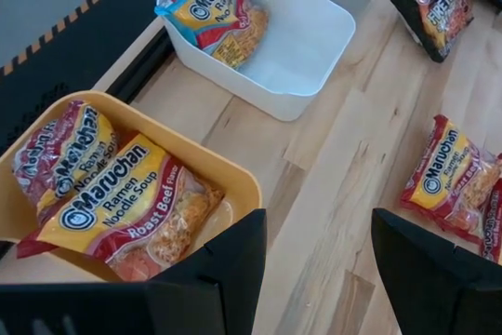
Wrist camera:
Question: which way from the packet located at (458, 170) is the gripper in the image, left or right?
1) left 2) right
Answer: 1

Question: With the orange bin located at (14, 223) as the goal, is the required motion of the packet to the left or to the right in the image?
1) right 2) left
Answer: 2

Question: For the packet to reach the orange bin located at (14, 223), which vertical direction in the image does it need to move?
1) up 2) down
Answer: 2

Question: Okay, so there's the orange bin located at (14, 223). Is the packet farther from the camera than that, or closer?
1) closer 2) farther
Answer: 2

